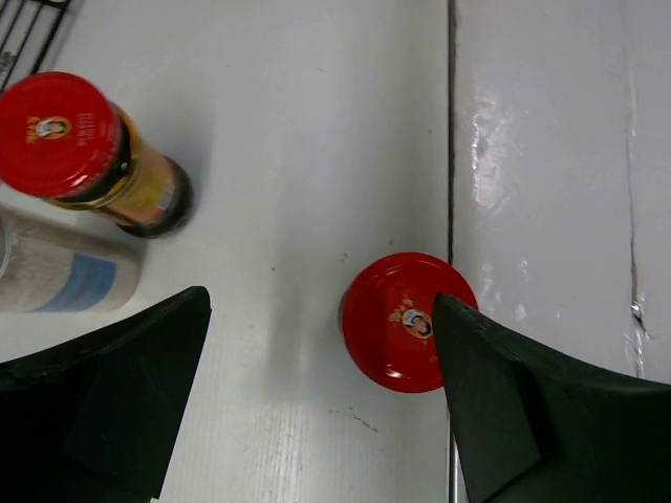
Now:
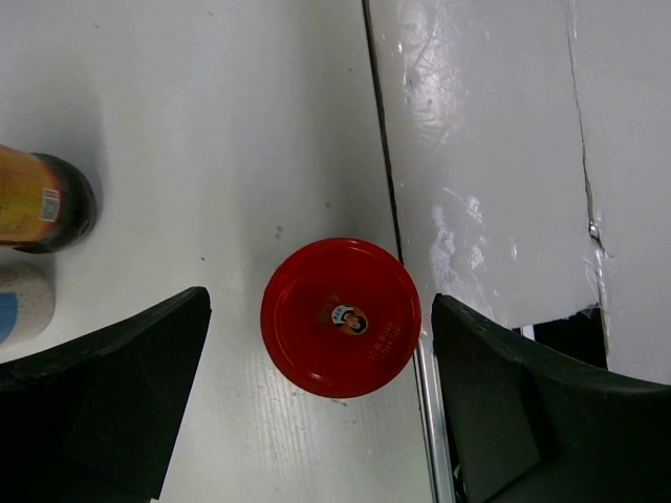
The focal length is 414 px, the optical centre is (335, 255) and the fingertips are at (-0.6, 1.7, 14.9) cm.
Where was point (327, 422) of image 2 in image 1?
[355, 446]
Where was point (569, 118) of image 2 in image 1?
[621, 205]
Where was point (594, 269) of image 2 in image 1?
[634, 347]
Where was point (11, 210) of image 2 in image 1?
[144, 191]
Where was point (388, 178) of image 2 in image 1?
[449, 226]
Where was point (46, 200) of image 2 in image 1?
[164, 191]
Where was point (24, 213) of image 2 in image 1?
[150, 196]
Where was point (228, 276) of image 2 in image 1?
[292, 288]
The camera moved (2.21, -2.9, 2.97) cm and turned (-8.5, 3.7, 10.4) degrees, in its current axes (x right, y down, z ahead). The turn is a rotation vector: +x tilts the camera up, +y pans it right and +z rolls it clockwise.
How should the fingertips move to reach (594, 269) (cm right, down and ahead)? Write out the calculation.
Same point in image 1: (634, 347)
Lens distortion: small
With the camera's turn undone = (634, 347) rotated by (8.5, -3.7, -10.4) degrees = (597, 232)
Shift in y = 232 - 269 = -37 px
Pixels from centre = 232 - 255 = -23 px
Depth = (focal length · move down - pixels from centre · move ahead) / shift = (414 · (-2.9) - (-23) · 2.97) / (-37) = (-1200.6 - (-68.31)) / (-37) = -1132.29 / (-37) = 30.6 cm
Right of the camera ≈ 19.5 cm
Down from the camera ≈ 1.1 cm
From the fingertips = (right, down, depth) - fingertips = (19.5, 1.1, 30.6) - (-0.6, 1.7, 14.9) = (20.1, -0.6, 15.7) cm
Would closing now pinch that exact spot? no
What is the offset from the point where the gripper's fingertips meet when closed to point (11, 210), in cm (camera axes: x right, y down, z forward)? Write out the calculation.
Same point in image 1: (144, 191)
Lens distortion: small
With the camera's turn undone = (144, 191) rotated by (8.5, -3.7, -10.4) degrees = (90, 164)
Shift in x = 90 - 11 = 79 px
Pixels from centre = 90 - 335 = -245 px
Depth = (focal length · move right - pixels from centre · move ahead) / shift = (414 · 2.21 - (-245) · 2.97) / 79 = (914.94 - (-727.65)) / 79 = 1642.59 / 79 = 20.8 cm
Right of the camera ≈ -16.6 cm
Down from the camera ≈ -2.3 cm
From the fingertips = (right, down, depth) - fingertips = (-16.6, -2.3, 20.8) - (-0.6, 1.7, 14.9) = (-16.0, -4.0, 5.9) cm
Would closing now pinch that exact spot? no
